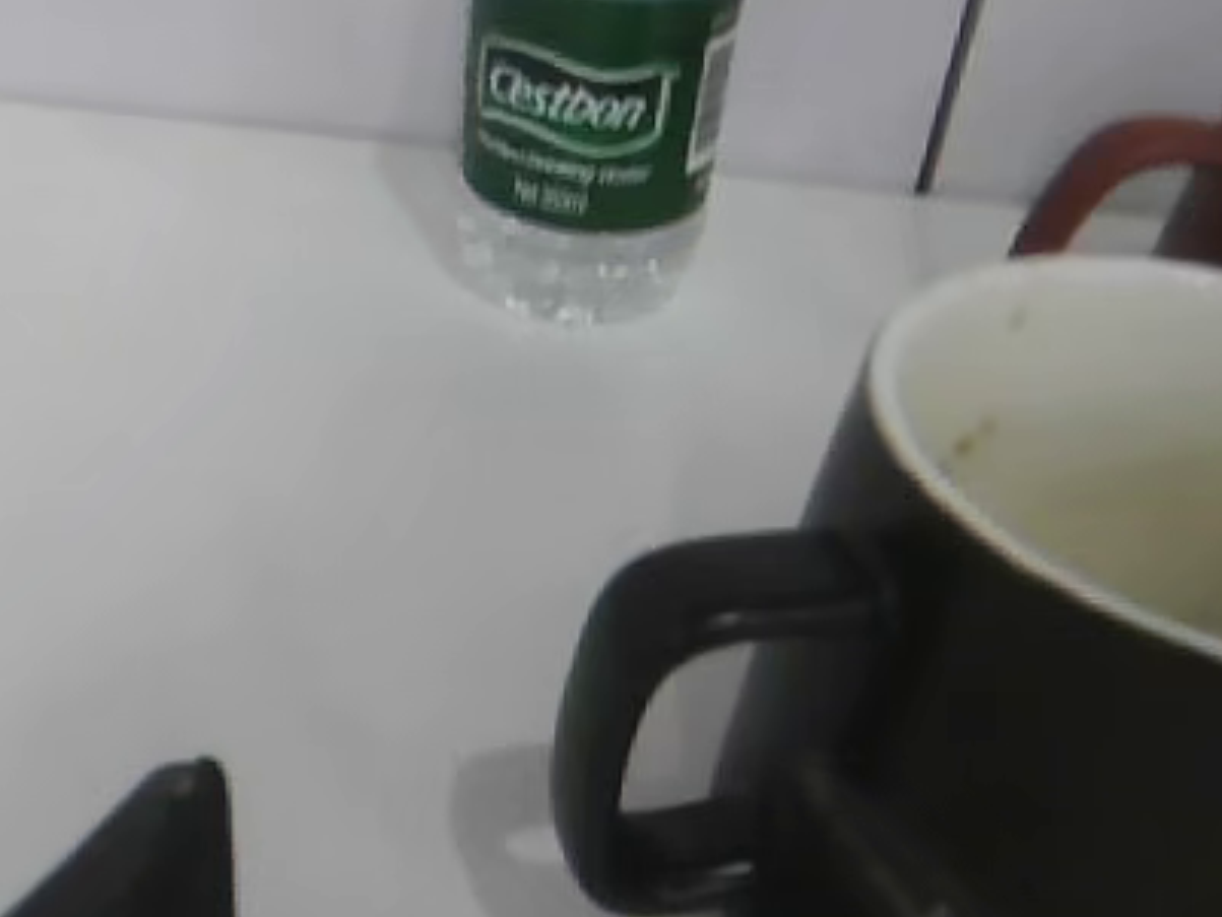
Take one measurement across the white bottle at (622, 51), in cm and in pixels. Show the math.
Actual span ≈ 5.5 cm
Edge pixels: (471, 42), (729, 59)
Span in the image = √((729 − 471)² + (59 − 42)²) = 259 px
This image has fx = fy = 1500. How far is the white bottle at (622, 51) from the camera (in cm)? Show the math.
Distance from the camera = focal length × actual span / span in the image = 1500 × 5.5 / 259 = 31.9 cm
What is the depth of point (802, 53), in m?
0.397
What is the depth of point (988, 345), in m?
0.205
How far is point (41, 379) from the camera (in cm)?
31.5
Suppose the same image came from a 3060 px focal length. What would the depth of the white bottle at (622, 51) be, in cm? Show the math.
Distance from the camera = focal length × actual span / span in the image = 3060 × 5.5 / 259 = 65.0 cm
